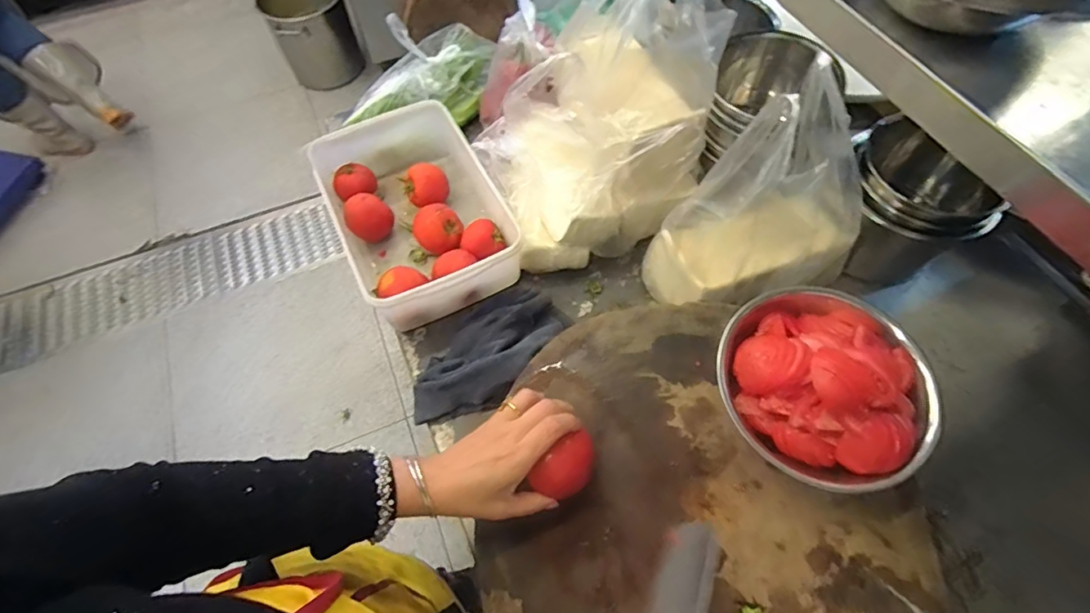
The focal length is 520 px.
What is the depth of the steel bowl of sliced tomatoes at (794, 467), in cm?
48.4
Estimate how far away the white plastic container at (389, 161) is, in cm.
70.1
